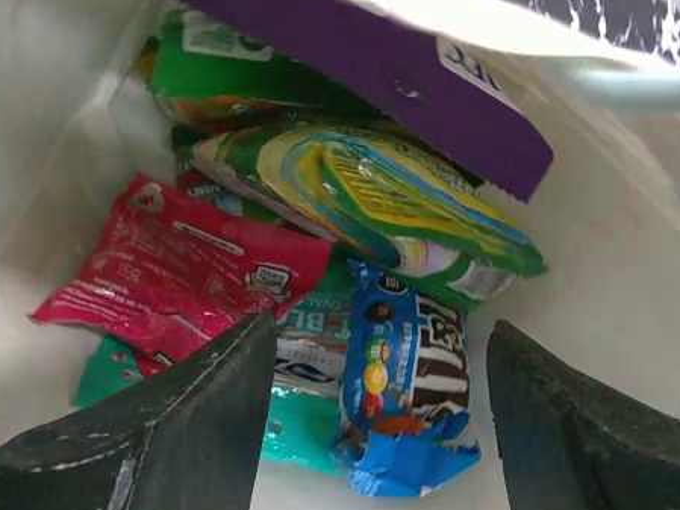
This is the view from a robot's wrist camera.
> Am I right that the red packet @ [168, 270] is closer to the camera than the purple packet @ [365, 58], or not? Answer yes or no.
no
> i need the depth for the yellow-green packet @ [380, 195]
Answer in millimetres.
183 millimetres
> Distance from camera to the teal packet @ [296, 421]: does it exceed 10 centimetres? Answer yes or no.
yes
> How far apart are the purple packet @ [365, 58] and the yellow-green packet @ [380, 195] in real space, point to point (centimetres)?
4.1 centimetres
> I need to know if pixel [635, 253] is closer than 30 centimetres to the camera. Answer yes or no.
yes
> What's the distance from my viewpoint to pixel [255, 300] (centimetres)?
22.7 centimetres
